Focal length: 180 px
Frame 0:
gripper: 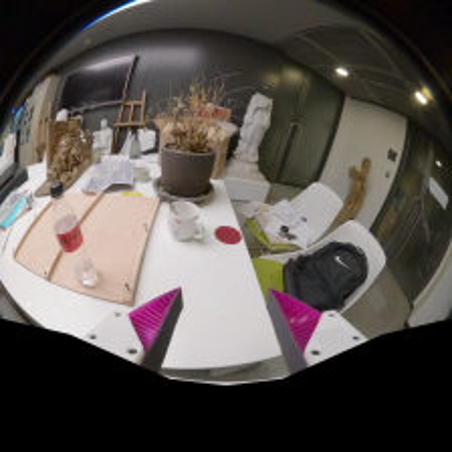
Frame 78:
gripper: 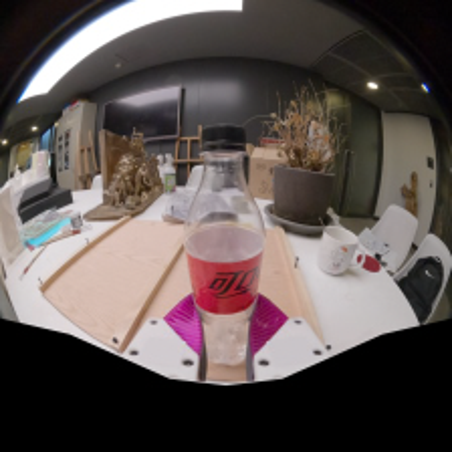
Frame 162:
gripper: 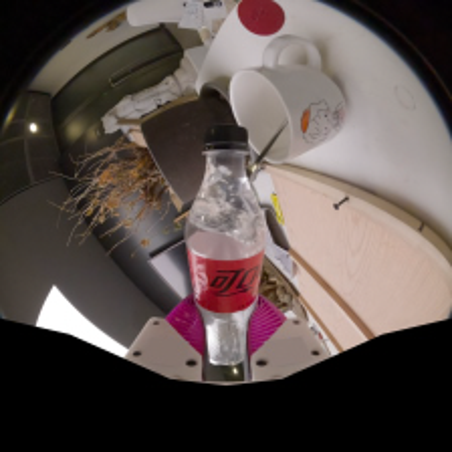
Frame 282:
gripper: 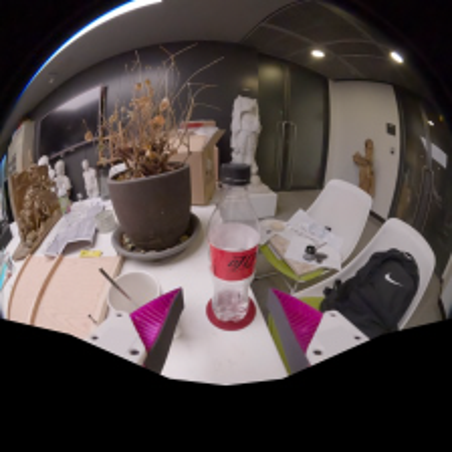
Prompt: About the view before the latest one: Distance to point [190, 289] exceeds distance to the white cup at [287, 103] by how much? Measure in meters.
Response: around 2.796 m

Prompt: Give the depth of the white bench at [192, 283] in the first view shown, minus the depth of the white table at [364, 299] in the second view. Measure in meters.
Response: 0.149 m

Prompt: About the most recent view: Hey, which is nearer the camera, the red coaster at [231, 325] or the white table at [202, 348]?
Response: the white table

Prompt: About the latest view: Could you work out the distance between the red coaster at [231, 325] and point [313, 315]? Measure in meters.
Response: around 0.204 m

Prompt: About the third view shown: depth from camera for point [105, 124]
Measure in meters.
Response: around 1.385 m

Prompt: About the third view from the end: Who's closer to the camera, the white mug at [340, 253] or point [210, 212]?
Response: point [210, 212]

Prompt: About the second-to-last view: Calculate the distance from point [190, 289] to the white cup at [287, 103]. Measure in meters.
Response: around 3.114 m

